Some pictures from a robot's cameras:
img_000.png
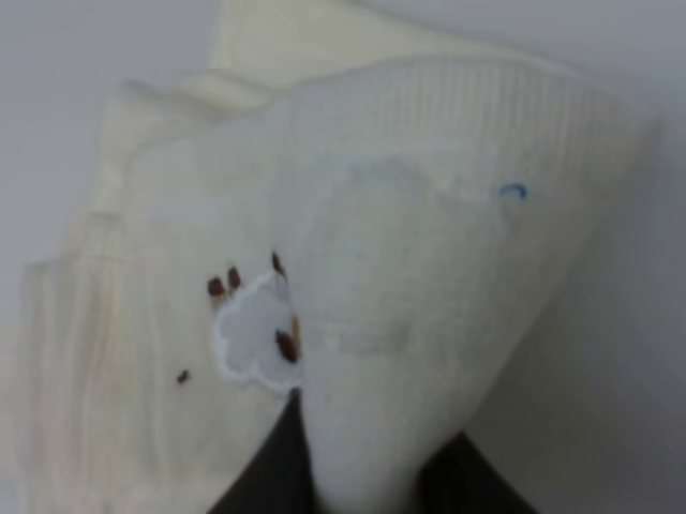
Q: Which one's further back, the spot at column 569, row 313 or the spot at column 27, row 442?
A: The spot at column 27, row 442
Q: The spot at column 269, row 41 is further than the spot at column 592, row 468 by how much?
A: 1.2 inches
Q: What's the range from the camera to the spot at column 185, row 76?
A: 7.3 inches
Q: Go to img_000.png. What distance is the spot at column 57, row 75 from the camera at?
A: 7.7 inches
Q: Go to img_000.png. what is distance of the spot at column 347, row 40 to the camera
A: 6.9 inches
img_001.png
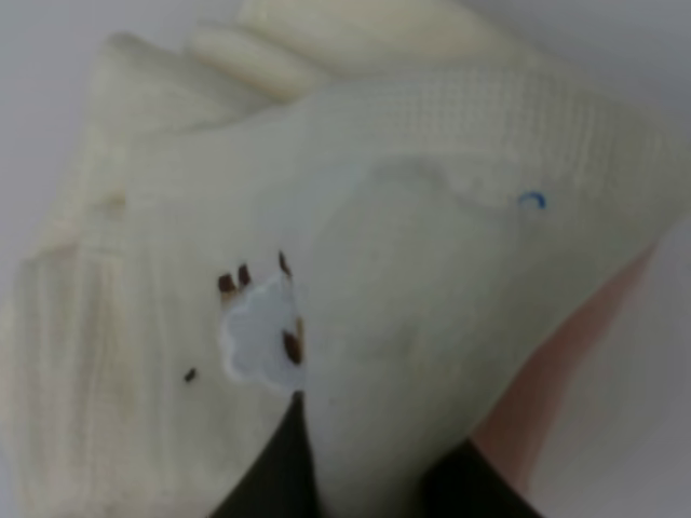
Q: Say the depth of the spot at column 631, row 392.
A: 7.7 inches
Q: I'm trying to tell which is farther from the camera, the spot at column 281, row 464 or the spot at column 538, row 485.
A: The spot at column 538, row 485
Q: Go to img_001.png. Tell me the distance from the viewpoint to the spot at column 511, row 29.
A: 7.7 inches
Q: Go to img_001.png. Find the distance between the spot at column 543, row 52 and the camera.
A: 7.6 inches
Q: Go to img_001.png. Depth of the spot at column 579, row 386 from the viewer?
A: 7.8 inches
